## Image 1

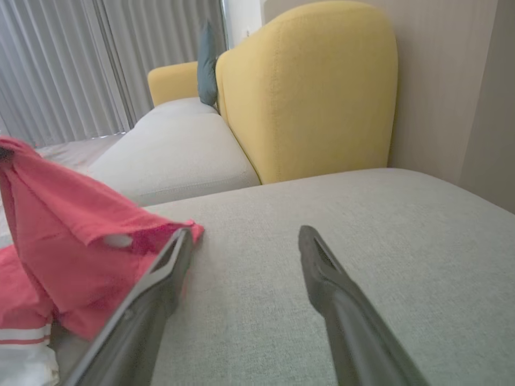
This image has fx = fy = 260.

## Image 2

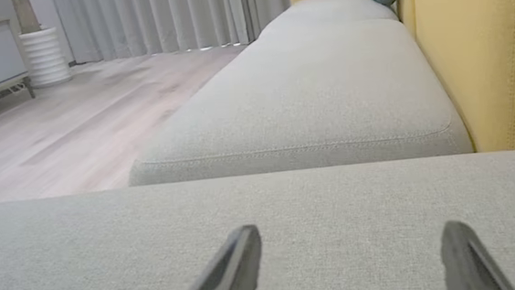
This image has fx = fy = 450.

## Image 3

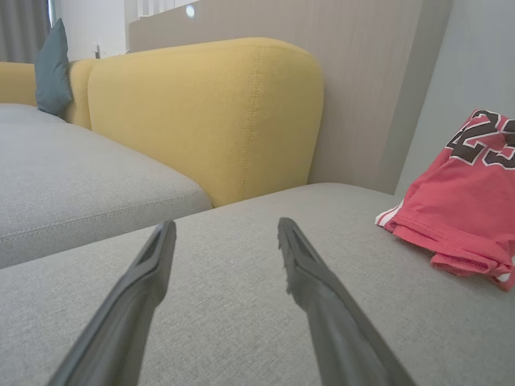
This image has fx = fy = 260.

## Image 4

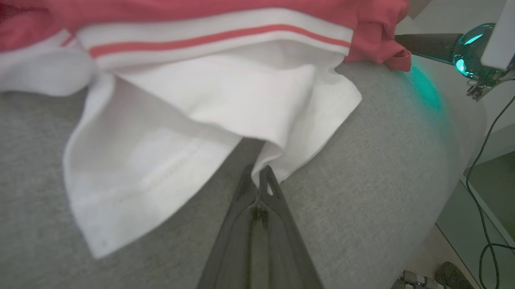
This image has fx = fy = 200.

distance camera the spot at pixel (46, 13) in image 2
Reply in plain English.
Somewhere near 4047 mm.
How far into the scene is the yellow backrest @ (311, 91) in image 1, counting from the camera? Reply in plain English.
It's about 569 mm away.
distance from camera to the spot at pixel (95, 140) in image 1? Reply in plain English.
About 3314 mm.
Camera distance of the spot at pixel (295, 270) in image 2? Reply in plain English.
Close to 322 mm.
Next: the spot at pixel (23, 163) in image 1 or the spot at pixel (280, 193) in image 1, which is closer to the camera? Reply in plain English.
Should be the spot at pixel (23, 163) in image 1.
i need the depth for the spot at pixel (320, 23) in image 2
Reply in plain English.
1643 mm from the camera.
